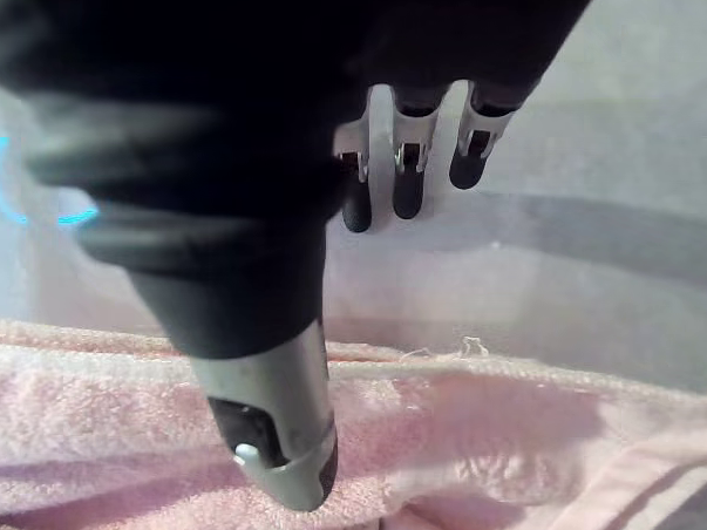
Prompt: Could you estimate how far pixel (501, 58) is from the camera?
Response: 6.9 centimeters

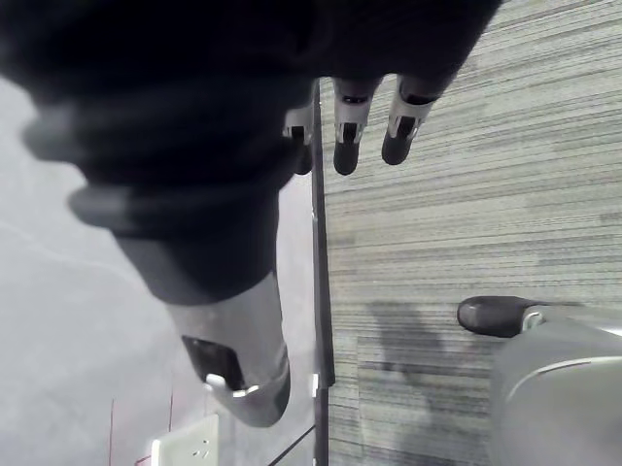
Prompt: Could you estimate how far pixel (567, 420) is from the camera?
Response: 16.8 centimeters

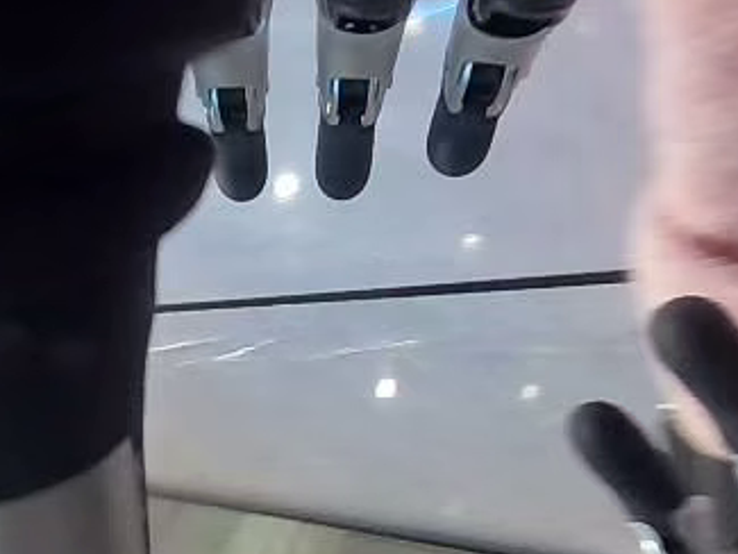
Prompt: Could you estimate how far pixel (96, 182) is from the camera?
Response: 5.2 centimeters

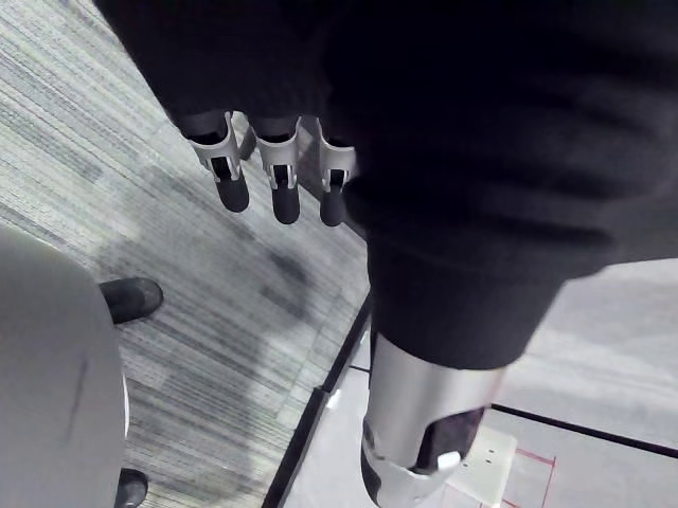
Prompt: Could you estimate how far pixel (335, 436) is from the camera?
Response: 64.3 centimeters

